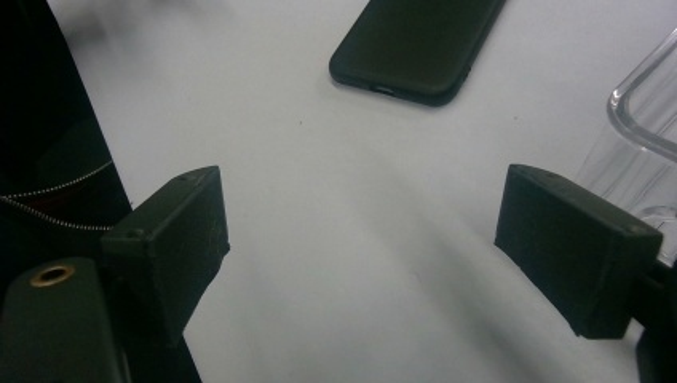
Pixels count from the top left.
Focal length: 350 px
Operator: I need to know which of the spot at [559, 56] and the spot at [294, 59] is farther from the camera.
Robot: The spot at [294, 59].
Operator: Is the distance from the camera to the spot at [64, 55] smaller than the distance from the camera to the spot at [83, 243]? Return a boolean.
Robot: False
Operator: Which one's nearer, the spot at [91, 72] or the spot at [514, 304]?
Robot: The spot at [514, 304].
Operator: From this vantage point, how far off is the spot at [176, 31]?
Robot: 11.5 in.
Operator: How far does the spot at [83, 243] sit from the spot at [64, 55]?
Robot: 9.7 in.
